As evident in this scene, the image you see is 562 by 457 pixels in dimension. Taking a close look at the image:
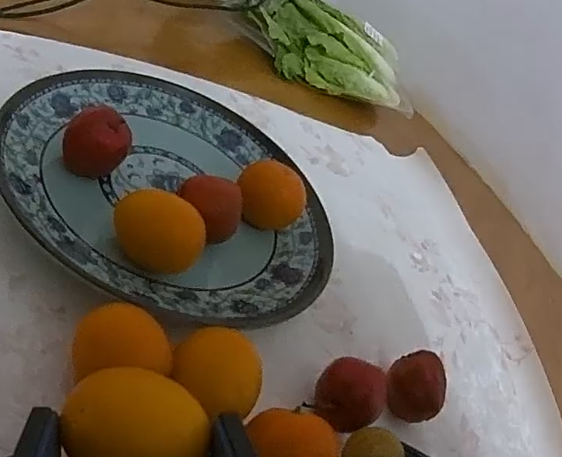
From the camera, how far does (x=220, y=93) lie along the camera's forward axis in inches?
14.20

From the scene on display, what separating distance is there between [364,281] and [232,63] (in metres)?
0.254

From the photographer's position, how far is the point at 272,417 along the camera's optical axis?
0.149 metres

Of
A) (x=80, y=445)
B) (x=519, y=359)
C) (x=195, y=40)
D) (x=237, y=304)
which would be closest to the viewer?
(x=80, y=445)

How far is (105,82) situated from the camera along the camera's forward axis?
10.01 inches

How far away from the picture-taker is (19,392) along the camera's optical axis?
12.7 centimetres

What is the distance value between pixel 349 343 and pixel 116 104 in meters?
0.181

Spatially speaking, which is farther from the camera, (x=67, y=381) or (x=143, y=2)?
(x=143, y=2)

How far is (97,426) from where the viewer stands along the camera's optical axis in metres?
0.096

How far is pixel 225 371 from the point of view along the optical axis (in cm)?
14.5

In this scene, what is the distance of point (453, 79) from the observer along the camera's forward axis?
2.187 ft

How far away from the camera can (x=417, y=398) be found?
8.18 inches

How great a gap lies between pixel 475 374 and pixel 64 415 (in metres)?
0.265

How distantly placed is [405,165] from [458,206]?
0.212ft

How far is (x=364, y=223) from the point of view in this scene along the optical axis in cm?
33.0

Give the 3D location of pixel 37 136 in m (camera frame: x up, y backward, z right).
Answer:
(0.047, -0.203, -0.112)

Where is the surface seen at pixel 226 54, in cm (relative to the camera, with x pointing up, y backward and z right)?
(16.9, -44.1, -4.4)

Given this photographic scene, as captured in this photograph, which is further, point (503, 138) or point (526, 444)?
point (503, 138)

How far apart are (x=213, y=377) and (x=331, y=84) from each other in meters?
0.423

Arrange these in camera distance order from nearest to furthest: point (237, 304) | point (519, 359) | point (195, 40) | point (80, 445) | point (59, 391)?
point (80, 445) → point (59, 391) → point (237, 304) → point (519, 359) → point (195, 40)

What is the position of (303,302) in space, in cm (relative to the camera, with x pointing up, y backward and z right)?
(-3.1, -20.6, 1.0)

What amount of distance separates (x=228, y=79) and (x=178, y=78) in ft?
0.199

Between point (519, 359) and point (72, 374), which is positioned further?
point (519, 359)
